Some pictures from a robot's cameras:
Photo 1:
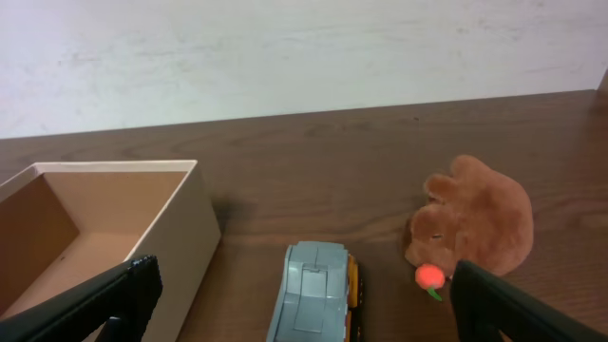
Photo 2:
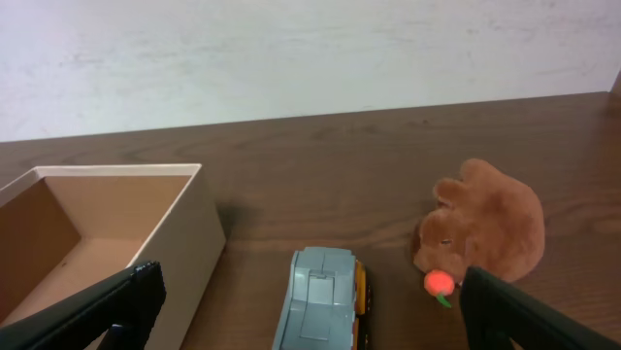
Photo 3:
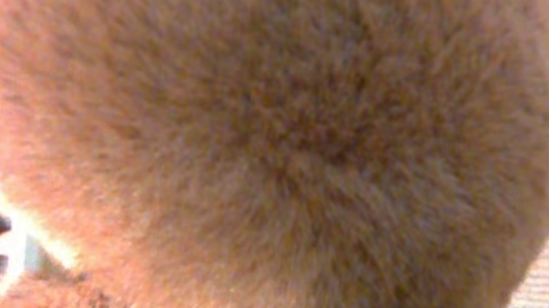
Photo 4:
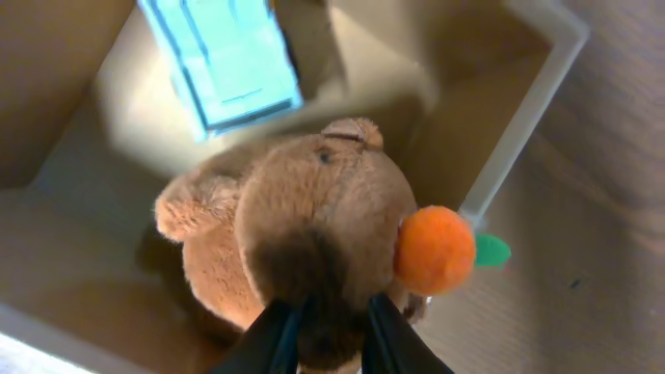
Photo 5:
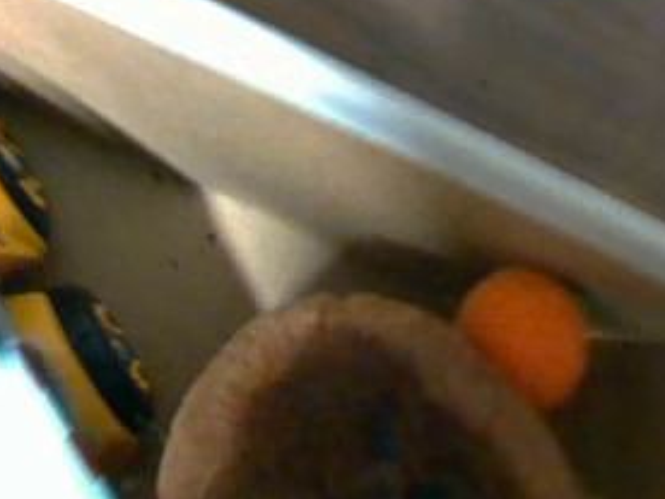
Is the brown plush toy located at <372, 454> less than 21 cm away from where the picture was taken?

Yes.

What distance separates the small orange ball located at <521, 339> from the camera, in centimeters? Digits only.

11.4

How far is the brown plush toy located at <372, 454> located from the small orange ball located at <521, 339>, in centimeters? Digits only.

2.8

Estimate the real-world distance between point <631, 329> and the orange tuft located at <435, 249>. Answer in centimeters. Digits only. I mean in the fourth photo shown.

27.8

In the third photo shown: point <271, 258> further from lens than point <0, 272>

No.

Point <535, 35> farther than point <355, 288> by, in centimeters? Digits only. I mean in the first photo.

31.1

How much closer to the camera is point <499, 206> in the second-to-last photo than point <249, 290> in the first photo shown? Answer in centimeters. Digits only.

5.6

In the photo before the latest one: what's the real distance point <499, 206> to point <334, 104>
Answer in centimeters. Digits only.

13.3

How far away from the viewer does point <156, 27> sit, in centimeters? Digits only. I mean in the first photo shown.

51.9

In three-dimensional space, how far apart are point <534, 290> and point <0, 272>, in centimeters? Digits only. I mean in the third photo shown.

35.0

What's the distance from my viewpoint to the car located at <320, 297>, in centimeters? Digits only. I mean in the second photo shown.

20.5

